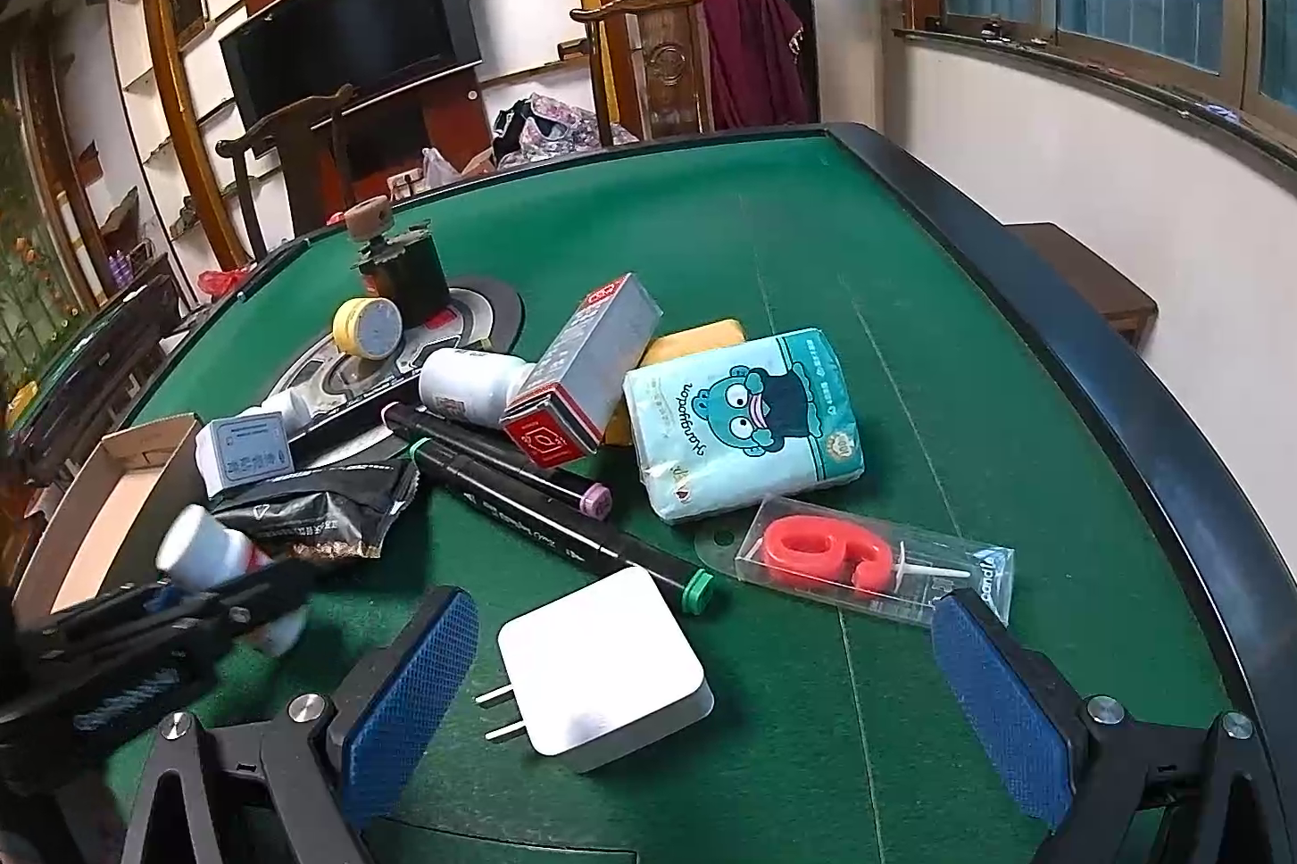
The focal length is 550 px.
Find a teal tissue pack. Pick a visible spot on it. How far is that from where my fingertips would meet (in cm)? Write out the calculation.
Where the fingertips would meet: pixel (710, 583), depth: about 12.9 cm
Teal tissue pack: pixel (736, 425), depth: about 19.0 cm
Forward = object depth - fingertip depth = 19.0 - 12.9 = 6.1 cm
Right of the fingertips: about 1.0 cm
Down from the fingertips: about -3.9 cm
Distance = sqrt(forward^2 + right^2 + down^2) = sqrt(6.1^2 + 1.0^2 + (-3.9)^2) = 7.3 cm
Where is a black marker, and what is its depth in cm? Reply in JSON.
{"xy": [597, 546], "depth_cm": 17.6}
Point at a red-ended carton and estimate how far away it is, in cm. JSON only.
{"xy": [558, 417], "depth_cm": 18.4}
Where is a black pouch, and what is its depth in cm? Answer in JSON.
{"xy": [324, 514], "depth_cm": 18.3}
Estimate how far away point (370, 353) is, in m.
0.307
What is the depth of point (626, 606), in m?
0.151
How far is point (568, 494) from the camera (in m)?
0.199
